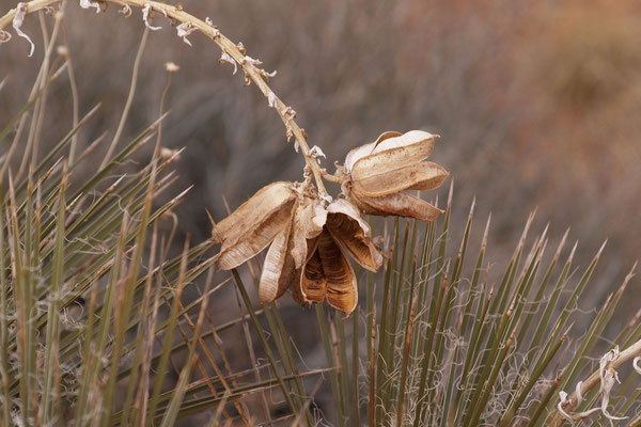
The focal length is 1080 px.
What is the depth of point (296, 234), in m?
0.52
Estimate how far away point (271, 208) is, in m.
0.53
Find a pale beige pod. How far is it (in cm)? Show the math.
Position in the image: (394, 176)
Edge pixels: (344, 190), (440, 165)
Span in the image = √((440 − 344)² + (190 − 165)²) = 99 px
Real span ≈ 4.9 cm
Distance from the camera = focal length × real span / span in the image = 1080 × 4.9 / 99 = 53.5 cm
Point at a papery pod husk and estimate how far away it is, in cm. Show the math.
Position in the image: (402, 179)
Edge pixels: (354, 188), (447, 172)
Span in the image = √((447 − 354)² + (188 − 172)²) = 94 px
Real span ≈ 4.7 cm
Distance from the camera = focal length × real span / span in the image = 1080 × 4.7 / 94 = 54.0 cm
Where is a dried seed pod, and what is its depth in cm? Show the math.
Position in the image: (333, 258)
Edge pixels: (323, 300), (349, 203)
Span in the image = √((349 − 323)² + (300 − 203)²) = 100 px
Real span ≈ 5.0 cm
Distance from the camera = focal length × real span / span in the image = 1080 × 5.0 / 100 = 54.0 cm
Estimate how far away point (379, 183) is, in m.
0.53
